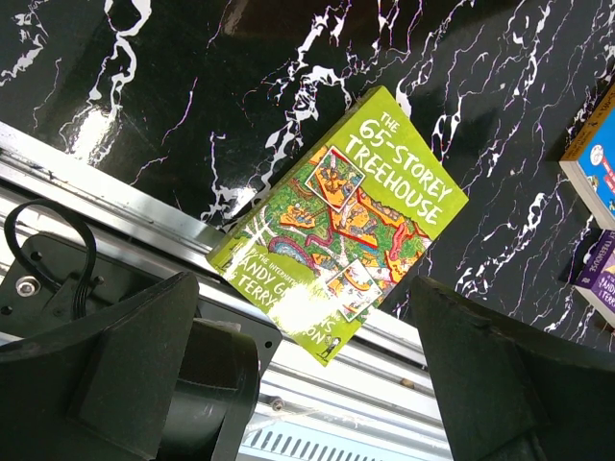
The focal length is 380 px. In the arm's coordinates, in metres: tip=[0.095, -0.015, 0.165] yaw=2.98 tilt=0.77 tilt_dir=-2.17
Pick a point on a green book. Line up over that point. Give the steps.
Green book: pixel (340, 230)
Where the gripper would land: (231, 224)
Error right in the picture ≈ 0.084 m
Error up in the picture ≈ -0.006 m
Picture right, in the arm's axes = (cos(yaw), sin(yaw)) = (cos(2.98), sin(2.98)) = (-0.987, 0.161)
Picture up, in the arm's axes = (-sin(yaw), cos(yaw)) = (-0.161, -0.987)
Move = error right · picture right + error up · picture up = 0.084 · (-0.987, 0.161) + (-0.006) · (-0.161, -0.987) = (-0.082, 0.019) m
Goal = tip + move = (0.095, -0.015) + (-0.082, 0.019) = (0.013, 0.004) m
Length of the move = √((-0.082)² + 0.019²) = 0.084 m
Lined up already (within 0.02 m)? 0.084 ≥ 0.02, so no
